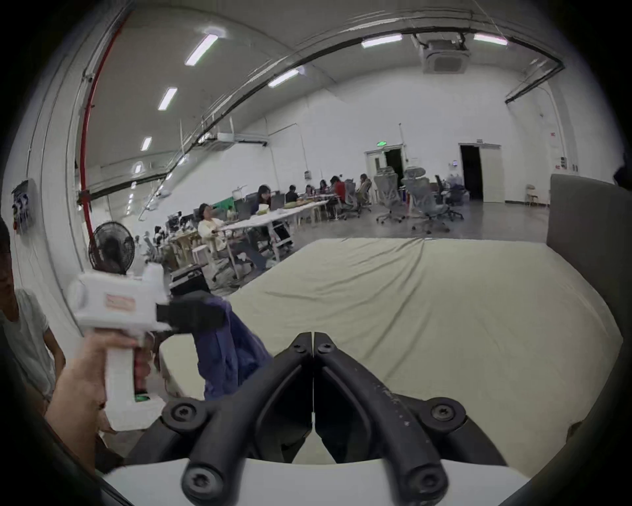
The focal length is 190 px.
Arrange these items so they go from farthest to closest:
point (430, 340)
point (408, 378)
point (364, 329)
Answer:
point (364, 329) → point (430, 340) → point (408, 378)

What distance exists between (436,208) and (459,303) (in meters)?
2.550

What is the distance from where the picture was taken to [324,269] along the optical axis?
43.36 inches

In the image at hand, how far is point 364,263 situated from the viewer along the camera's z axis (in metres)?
1.082

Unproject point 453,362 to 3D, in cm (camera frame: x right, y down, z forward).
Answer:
(36.9, 29.2, 35.6)

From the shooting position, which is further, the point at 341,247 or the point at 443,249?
the point at 341,247

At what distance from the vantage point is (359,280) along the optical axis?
2.954ft

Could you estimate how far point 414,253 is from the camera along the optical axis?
1.074 meters

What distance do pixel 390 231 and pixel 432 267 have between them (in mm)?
2838

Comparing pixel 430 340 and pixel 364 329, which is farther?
pixel 364 329

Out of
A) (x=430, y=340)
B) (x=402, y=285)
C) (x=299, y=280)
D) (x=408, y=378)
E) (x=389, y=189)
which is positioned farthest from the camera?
(x=389, y=189)

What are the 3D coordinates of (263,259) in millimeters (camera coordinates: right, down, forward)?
(-736, 78, 2560)

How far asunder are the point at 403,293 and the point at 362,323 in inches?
9.51

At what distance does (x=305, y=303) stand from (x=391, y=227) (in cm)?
347.7

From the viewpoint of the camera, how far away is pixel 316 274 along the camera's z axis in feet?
3.439

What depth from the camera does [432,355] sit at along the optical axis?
404 millimetres

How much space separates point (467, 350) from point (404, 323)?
0.237 m

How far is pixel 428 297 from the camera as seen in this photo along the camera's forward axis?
64.8 centimetres

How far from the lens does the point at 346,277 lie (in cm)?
95.7

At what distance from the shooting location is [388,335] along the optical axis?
1.731ft

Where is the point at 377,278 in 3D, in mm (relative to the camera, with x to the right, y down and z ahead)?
(298, 124, 878)

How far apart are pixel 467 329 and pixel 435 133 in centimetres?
663.4

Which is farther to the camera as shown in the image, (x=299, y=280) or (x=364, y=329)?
(x=299, y=280)
